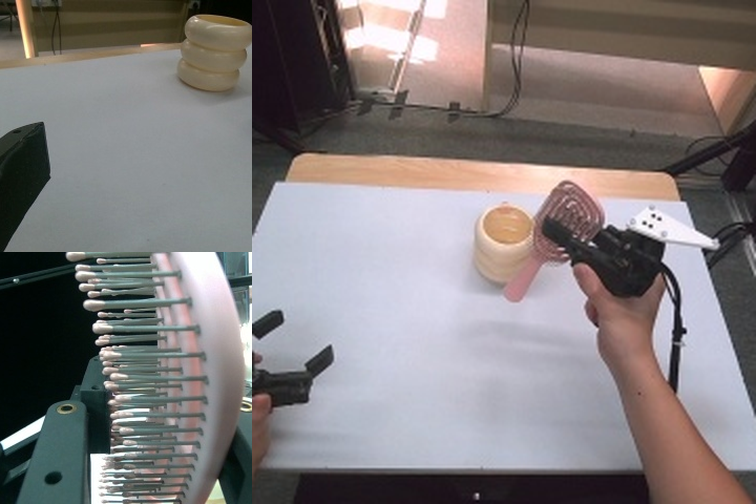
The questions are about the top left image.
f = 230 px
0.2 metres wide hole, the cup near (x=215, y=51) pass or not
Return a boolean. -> true
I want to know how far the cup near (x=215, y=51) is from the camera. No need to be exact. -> 33 centimetres
